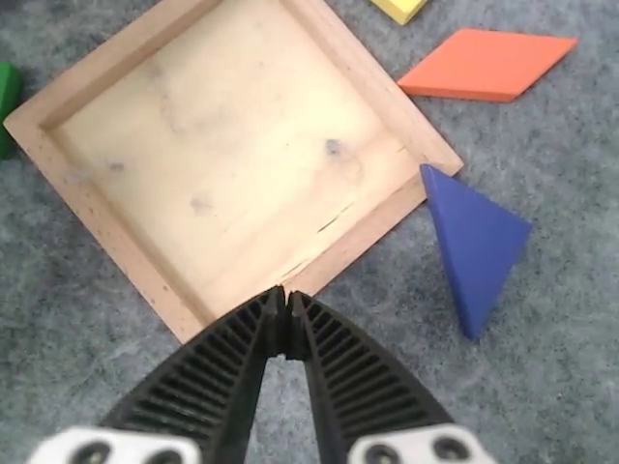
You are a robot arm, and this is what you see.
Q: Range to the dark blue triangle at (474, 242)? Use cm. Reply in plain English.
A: Depth: 16.4 cm.
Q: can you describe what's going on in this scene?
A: an empty, shallow wooden tray sits at an angle on a mottled grey surface. flat coloured pieces lie around it, including a blue triangle and an orange parallelogram, with bits of a green and a yellow one at the edges. a black ribbed gripper reaches in from the bottom.
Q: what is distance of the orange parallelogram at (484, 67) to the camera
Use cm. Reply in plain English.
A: The orange parallelogram at (484, 67) sits about 17.5 cm away.
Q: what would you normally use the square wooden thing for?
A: it's a shallow tray for holding small things like puzzle pieces.
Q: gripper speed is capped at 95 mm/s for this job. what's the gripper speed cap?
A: 95 mm/s
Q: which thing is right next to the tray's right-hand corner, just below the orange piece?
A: the blue triangle is next to that corner of the tray.
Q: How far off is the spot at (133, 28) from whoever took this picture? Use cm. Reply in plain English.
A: The camera is 17.2 cm from the spot at (133, 28).
